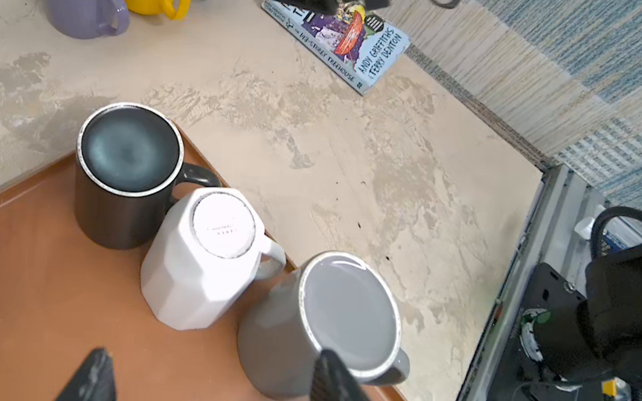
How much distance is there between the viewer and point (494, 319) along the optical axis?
523 mm

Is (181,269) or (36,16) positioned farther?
(36,16)

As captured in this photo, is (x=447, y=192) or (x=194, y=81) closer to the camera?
(x=194, y=81)

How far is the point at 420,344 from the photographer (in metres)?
0.463

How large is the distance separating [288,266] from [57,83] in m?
0.300

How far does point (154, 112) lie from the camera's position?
303 millimetres

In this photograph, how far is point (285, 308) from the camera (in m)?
0.295

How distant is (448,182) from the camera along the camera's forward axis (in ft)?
1.949

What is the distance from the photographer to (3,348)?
0.888ft

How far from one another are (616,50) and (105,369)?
2.322 feet

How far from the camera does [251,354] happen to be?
1.124 feet

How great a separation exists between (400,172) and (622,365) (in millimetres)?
248

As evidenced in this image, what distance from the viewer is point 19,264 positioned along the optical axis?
0.294m

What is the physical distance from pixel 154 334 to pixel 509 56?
617 mm

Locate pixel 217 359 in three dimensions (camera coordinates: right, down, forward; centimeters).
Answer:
(-8.9, 12.2, 35.0)

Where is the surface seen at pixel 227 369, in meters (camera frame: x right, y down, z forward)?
(-0.080, 0.129, 0.352)

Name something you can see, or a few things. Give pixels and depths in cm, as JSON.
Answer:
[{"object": "black mug", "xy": [126, 177], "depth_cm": 27.2}]
